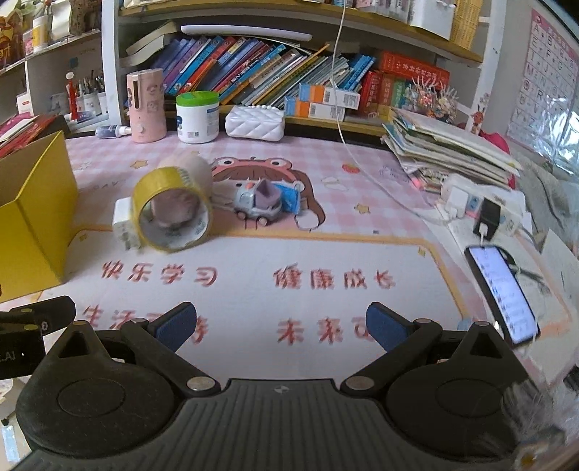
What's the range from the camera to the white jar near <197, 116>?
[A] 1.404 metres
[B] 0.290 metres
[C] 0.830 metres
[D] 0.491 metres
D
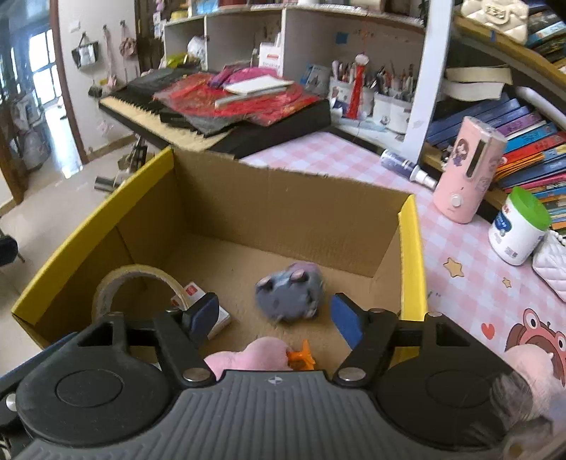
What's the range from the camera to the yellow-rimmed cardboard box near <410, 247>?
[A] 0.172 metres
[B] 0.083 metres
A
